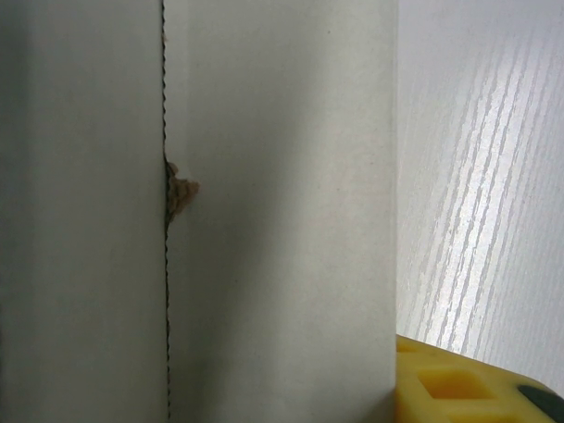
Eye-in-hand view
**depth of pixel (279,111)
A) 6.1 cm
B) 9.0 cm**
A) 6.1 cm

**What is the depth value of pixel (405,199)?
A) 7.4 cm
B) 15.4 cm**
B) 15.4 cm

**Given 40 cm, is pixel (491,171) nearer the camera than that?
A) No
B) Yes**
B) Yes

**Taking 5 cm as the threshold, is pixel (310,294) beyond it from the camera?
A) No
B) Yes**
B) Yes

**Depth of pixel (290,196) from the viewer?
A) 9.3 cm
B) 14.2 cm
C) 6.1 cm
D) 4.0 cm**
C) 6.1 cm

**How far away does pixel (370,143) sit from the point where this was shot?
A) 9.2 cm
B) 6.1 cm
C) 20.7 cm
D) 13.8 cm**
B) 6.1 cm

